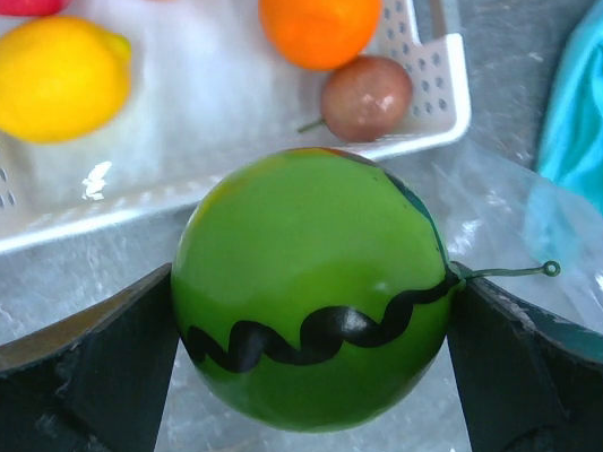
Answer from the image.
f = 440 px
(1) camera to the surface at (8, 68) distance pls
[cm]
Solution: Approx. 23 cm
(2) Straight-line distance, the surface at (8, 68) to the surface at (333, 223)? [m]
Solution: Approx. 0.22 m
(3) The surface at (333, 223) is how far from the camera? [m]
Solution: Approx. 0.10 m
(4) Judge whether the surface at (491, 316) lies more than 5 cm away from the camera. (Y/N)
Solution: Y
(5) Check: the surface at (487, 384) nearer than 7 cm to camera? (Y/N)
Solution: N
